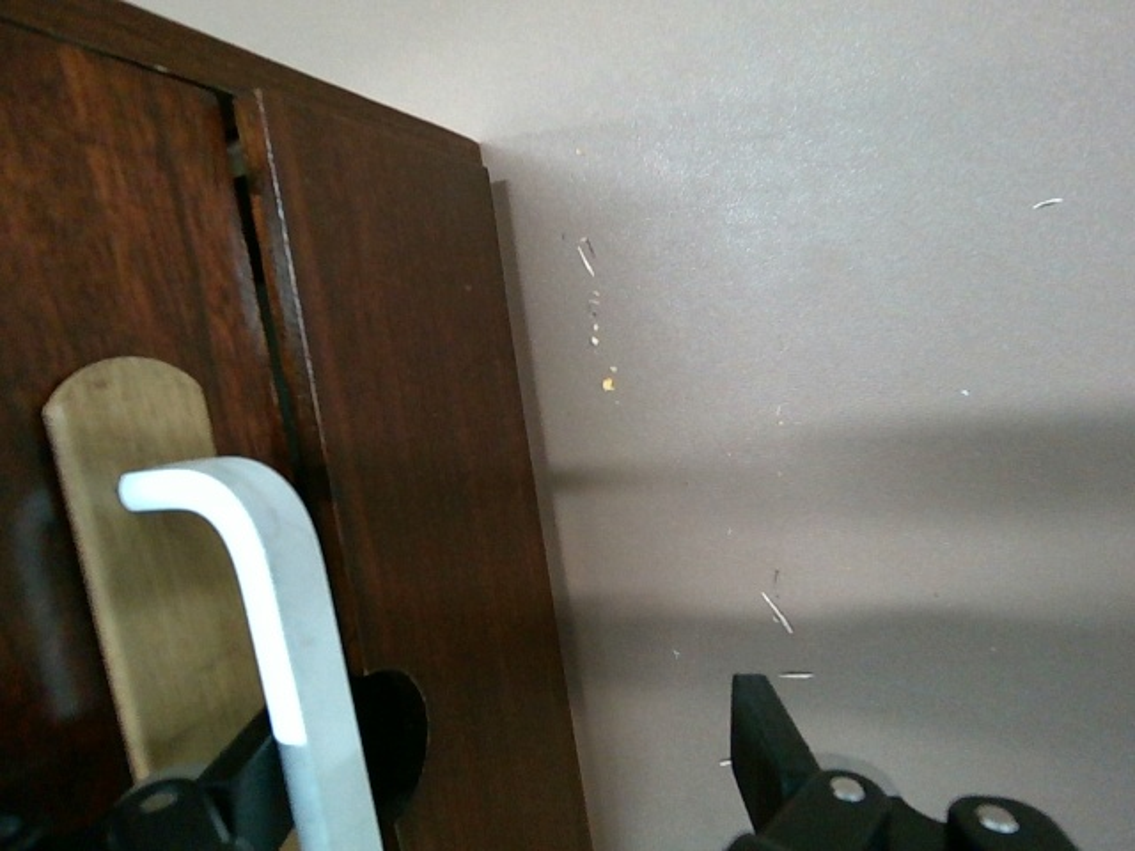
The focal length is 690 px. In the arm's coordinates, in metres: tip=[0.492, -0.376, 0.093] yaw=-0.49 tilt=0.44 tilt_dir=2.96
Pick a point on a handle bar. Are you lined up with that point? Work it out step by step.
Handle bar: pixel (265, 585)
Spot straight below the gripper: (657, 543)
Offset right in the picture ≈ -0.021 m
Offset up in the picture ≈ 0.048 m, ignoring height (the point only appears below the landing spot because of the viewpoint)
Picture right, in the arm's axes = (cos(yaw), sin(yaw)) = (cos(-0.49), sin(-0.49)) = (0.882, -0.471)
Picture up, in the arm's axes = (-sin(yaw), cos(yaw)) = (0.471, 0.882)
Move = offset right × picture right + offset up × picture up = -0.021 × (0.882, -0.471) + 0.048 × (0.471, 0.882) = (0.004, 0.052) m
New position = tip + move = (0.492, -0.376) + (0.004, 0.052) = (0.496, -0.324) m
Distance to move = √(0.004² + 0.052²) = 0.052 m
Lined up (within 0.02 m)? 0.052 ≥ 0.02, so no
